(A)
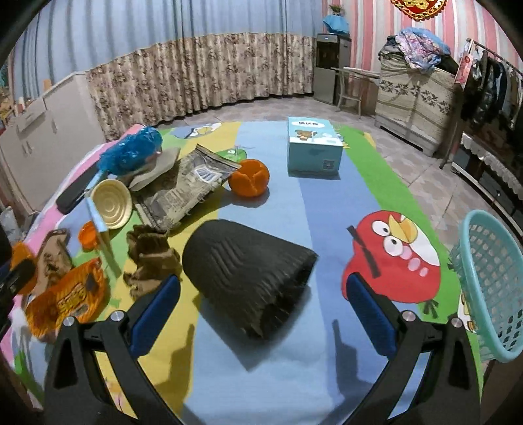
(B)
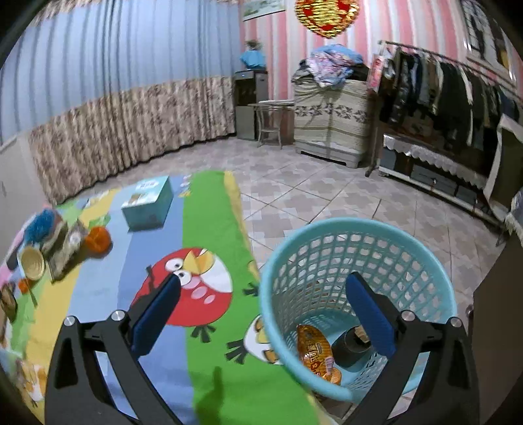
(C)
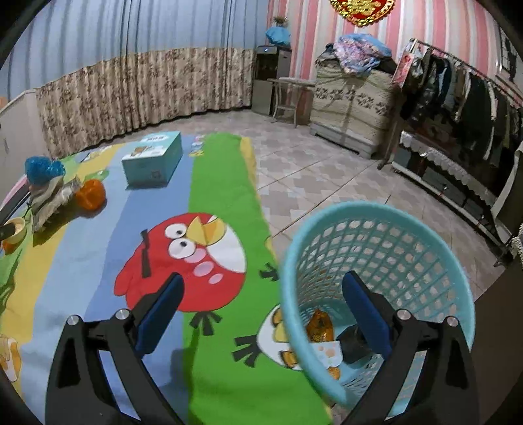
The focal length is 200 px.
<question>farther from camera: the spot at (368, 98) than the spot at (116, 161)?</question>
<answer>yes</answer>
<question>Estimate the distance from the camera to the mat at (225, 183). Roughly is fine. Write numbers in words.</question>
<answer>twenty-eight centimetres</answer>
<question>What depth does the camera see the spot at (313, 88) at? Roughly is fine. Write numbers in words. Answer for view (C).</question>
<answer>two hundred two centimetres</answer>
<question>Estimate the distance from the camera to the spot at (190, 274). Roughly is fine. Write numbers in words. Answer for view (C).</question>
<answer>seventeen centimetres</answer>
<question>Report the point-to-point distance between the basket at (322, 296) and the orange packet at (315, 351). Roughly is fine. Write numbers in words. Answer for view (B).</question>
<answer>twelve centimetres</answer>
